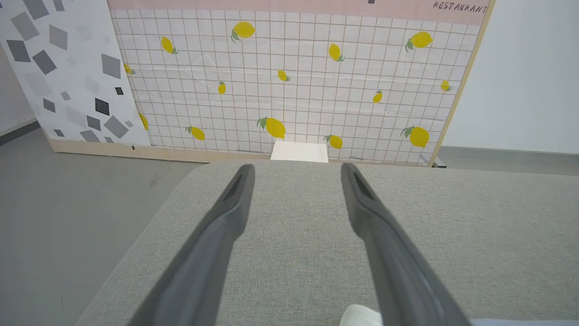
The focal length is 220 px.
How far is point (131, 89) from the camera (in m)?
0.842
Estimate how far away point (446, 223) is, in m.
0.284
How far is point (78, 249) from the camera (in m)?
0.631
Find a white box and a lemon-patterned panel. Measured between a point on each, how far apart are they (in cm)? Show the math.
White box: at (299, 151), depth ≈ 85.4 cm
Lemon-patterned panel: at (294, 81), depth ≈ 79.0 cm
Offset in the image plane ≈ 25.0 cm
Depth offset = 85.4 − 79.0 = 6.4 cm
Total distance = √(offset in the image plane² + depth offset²) = √(25.0² + 6.4²) = 25.8 cm
